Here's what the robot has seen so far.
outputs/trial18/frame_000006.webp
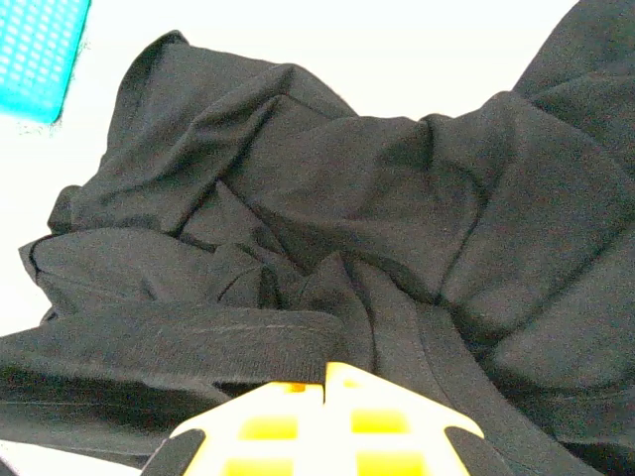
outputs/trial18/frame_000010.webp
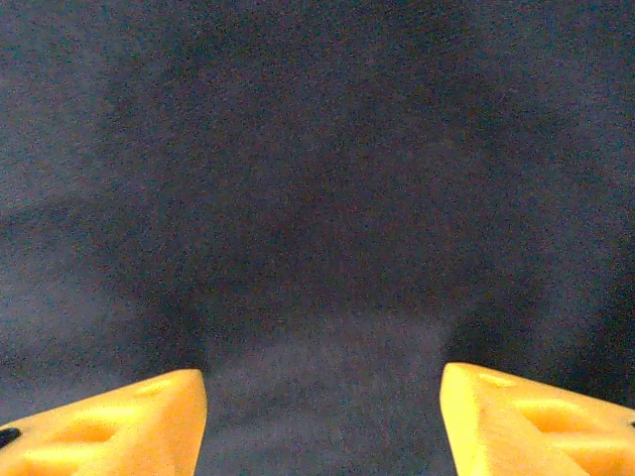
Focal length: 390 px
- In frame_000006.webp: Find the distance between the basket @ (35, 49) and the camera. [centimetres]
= 41.4
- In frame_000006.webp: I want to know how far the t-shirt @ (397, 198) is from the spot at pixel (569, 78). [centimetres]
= 12.1
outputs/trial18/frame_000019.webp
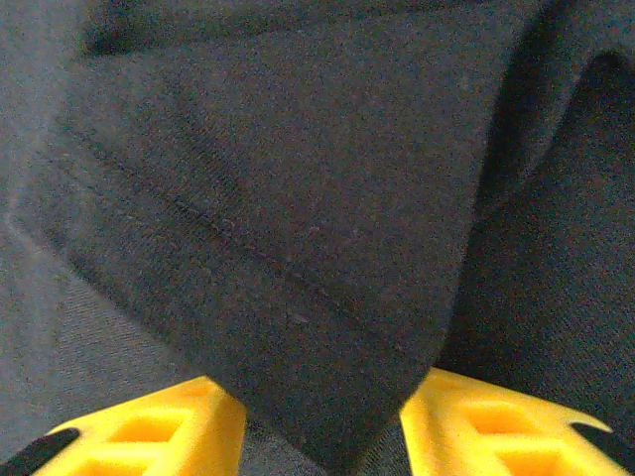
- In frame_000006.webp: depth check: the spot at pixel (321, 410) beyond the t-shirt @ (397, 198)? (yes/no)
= no
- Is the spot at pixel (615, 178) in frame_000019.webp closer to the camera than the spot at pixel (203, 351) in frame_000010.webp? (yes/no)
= yes
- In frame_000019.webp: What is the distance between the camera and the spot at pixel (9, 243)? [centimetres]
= 12.0
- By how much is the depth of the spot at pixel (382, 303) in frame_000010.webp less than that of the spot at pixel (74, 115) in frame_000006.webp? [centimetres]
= 35.5
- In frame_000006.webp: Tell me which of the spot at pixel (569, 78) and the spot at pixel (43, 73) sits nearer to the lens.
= spot at pixel (569, 78)
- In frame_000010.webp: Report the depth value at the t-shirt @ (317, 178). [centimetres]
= 8.5
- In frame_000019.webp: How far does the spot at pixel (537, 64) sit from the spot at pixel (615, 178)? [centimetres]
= 2.7
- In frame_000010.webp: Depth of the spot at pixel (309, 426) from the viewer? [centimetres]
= 10.9
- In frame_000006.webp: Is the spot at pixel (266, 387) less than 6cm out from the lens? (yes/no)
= no
